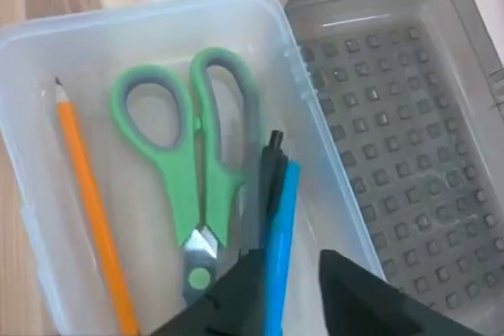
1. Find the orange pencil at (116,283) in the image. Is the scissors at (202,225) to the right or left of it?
right
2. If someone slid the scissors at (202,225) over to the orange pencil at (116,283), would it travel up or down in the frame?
down
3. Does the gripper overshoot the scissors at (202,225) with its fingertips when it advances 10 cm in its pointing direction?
yep
